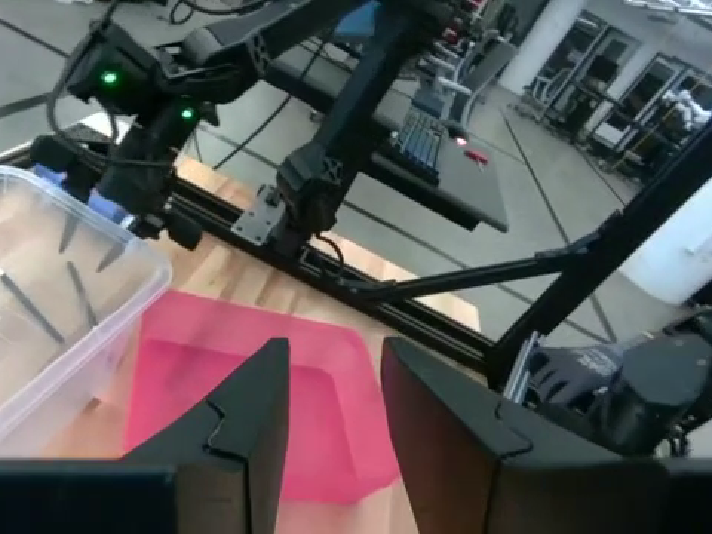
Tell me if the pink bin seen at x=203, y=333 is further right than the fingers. Nope.
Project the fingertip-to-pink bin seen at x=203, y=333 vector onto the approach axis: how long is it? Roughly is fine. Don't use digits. Thirty-eight centimetres.
